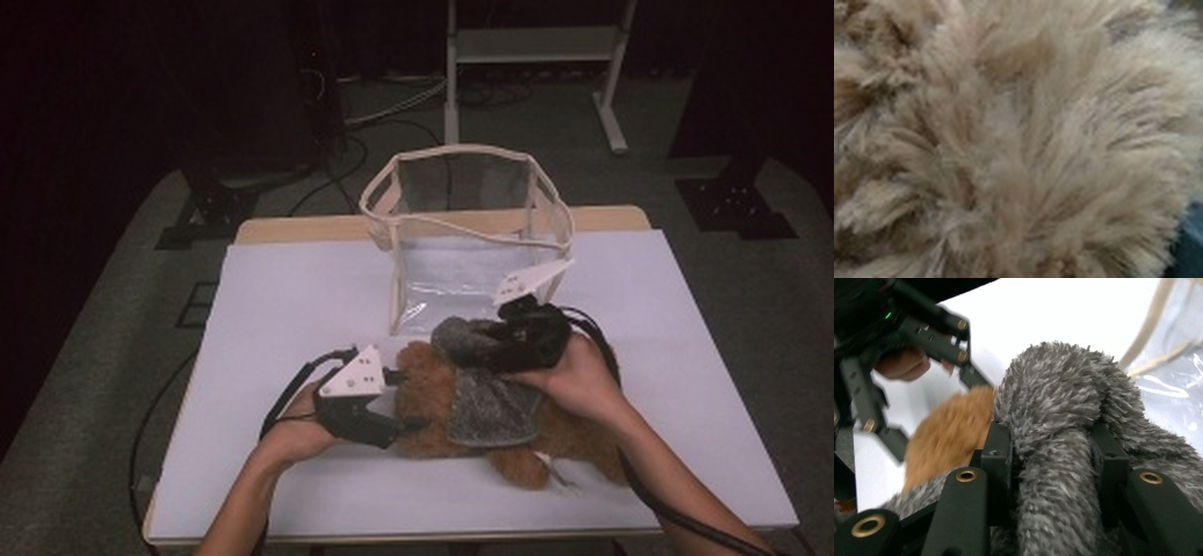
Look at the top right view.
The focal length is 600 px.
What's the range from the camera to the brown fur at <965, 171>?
About 80 mm.

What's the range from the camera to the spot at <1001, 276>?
About 79 mm.

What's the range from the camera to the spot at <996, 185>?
About 80 mm.

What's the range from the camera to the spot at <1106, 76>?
About 87 mm.

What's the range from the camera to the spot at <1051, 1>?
About 87 mm.

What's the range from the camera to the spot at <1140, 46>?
About 91 mm.

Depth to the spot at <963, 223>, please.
Its depth is about 79 mm.

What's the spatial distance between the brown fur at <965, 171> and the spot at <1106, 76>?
Straight line: 24 mm.

